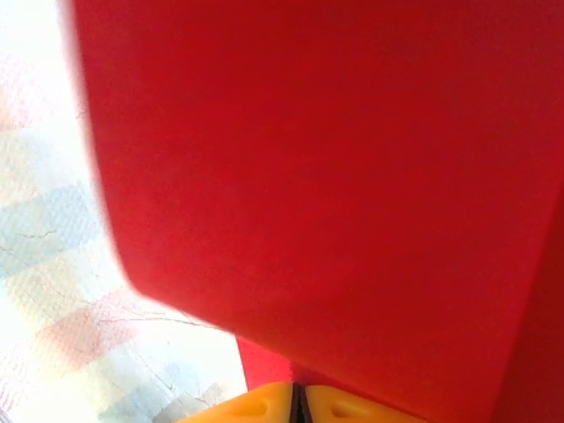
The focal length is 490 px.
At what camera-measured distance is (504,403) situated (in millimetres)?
61

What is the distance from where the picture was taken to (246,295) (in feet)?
0.308

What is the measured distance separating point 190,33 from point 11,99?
0.089 m

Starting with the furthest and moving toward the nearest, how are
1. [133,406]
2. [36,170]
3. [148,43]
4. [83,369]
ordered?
[83,369], [133,406], [36,170], [148,43]

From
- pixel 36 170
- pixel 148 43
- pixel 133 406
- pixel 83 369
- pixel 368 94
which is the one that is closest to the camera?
pixel 368 94

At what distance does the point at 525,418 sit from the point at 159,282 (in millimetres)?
85

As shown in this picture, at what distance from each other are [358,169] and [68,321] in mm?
166

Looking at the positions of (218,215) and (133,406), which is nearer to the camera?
(218,215)

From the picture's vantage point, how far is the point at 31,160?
14.9 cm

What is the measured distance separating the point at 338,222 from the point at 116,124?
2.26 inches

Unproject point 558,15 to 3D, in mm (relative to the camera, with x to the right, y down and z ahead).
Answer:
(24, -17, 43)

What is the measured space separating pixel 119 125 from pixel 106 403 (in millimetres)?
144

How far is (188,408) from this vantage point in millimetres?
139

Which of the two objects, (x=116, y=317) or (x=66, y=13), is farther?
(x=116, y=317)

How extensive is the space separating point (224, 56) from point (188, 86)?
1.1 centimetres

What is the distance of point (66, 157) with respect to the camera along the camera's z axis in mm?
128

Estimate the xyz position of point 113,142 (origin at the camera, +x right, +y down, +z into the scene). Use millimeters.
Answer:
(-36, -15, 107)

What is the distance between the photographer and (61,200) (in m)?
0.144

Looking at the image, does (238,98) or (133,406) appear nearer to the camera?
(238,98)

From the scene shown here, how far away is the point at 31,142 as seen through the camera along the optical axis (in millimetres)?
142

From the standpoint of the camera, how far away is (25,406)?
0.388 meters

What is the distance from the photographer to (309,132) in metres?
0.067

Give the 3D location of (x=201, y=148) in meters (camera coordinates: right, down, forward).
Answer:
(-0.014, -0.011, 0.086)
